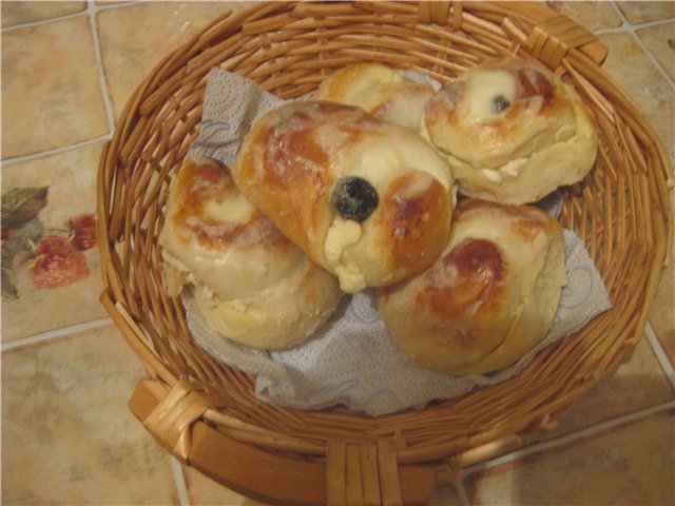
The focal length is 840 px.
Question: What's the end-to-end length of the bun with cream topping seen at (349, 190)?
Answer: It's 10 centimeters long.

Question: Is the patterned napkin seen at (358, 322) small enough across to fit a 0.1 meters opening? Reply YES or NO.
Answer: NO

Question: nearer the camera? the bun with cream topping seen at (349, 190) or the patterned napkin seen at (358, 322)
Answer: The bun with cream topping, by the look of it.

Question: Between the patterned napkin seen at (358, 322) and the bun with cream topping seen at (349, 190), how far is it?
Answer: Roughly 9 centimeters in a straight line.

